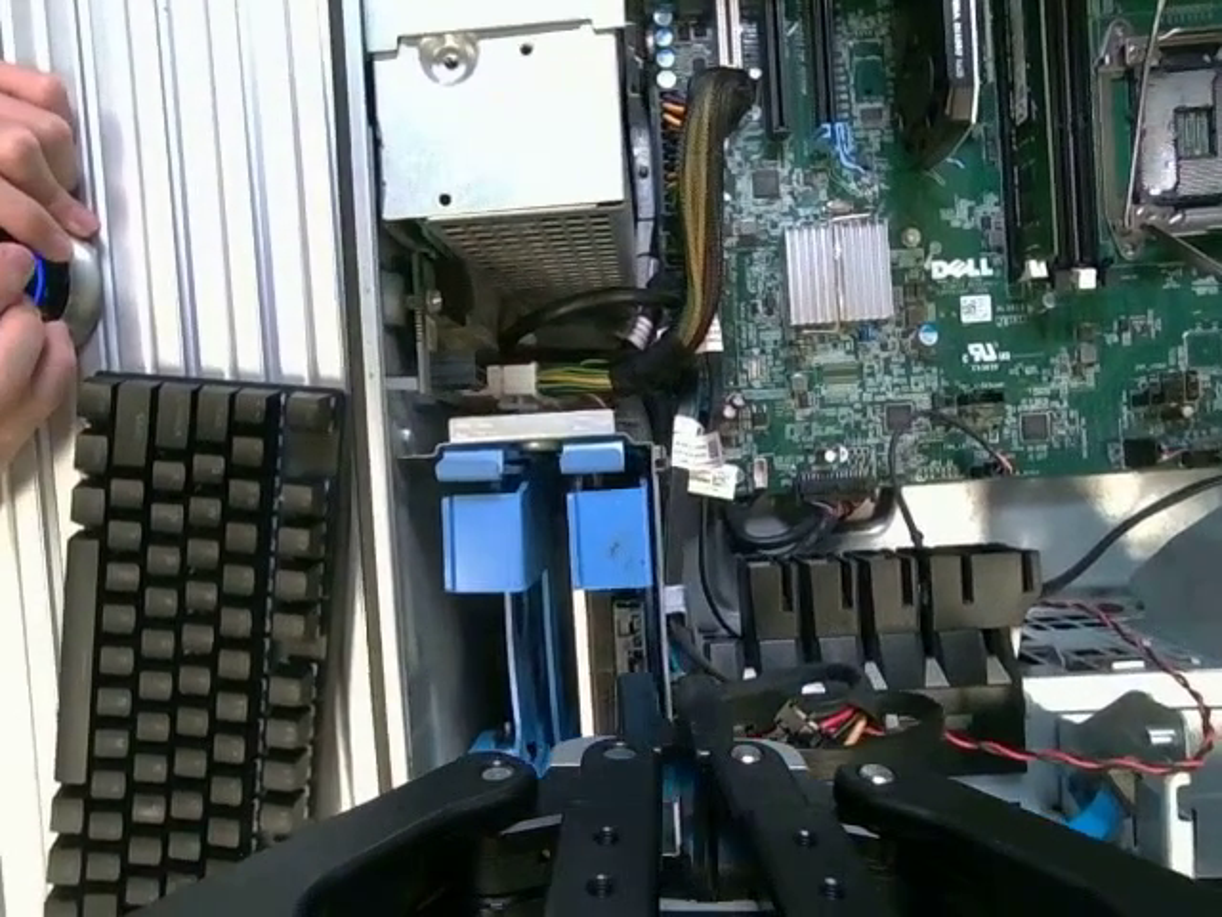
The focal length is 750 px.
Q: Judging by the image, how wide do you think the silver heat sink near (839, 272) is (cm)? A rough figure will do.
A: I'd estimate 4 centimeters.
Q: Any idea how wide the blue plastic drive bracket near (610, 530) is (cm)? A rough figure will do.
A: I'd say 2 centimeters.
